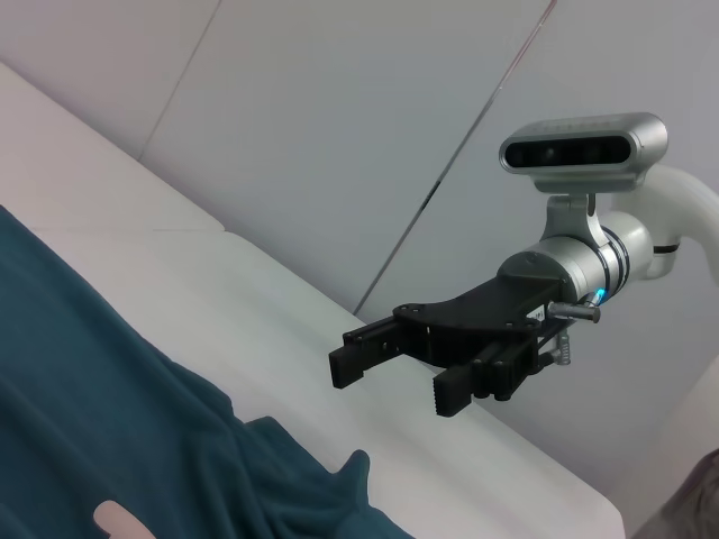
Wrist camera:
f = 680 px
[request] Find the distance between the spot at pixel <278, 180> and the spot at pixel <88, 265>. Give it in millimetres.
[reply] 390 millimetres
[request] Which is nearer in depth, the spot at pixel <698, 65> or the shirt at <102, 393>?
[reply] The shirt at <102, 393> is the nearer one.
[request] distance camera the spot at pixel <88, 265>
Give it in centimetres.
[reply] I'd estimate 57.4 centimetres.
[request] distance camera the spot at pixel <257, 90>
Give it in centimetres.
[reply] 92.4 centimetres, roughly.
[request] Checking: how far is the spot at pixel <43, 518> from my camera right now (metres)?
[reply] Its depth is about 0.305 metres.
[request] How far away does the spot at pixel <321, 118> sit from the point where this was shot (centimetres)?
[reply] Depth: 89.6 centimetres.
